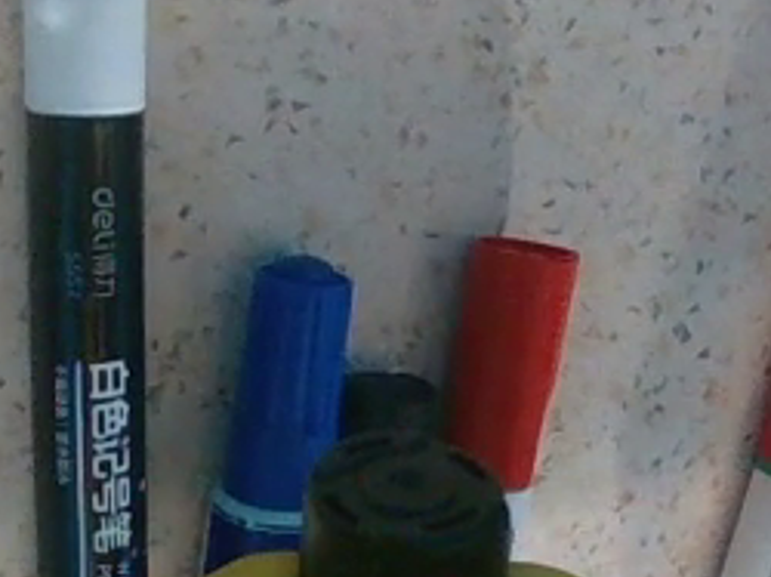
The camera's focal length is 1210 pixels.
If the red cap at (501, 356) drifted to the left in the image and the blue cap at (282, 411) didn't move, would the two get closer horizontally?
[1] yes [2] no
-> [1]
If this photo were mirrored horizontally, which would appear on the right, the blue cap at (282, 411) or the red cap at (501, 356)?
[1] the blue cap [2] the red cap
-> [1]
